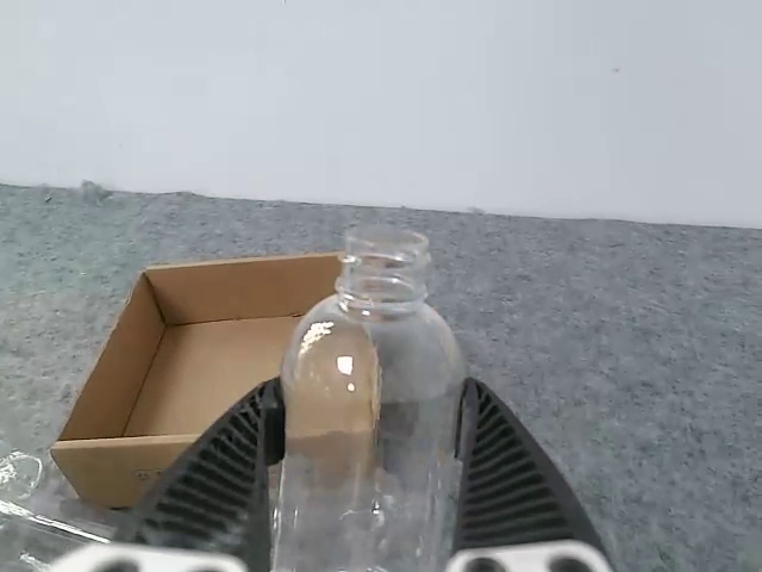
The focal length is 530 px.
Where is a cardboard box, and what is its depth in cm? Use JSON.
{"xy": [203, 330], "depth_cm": 41.2}
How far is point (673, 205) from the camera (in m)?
0.536
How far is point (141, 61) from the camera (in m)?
0.537
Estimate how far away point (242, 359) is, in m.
0.383
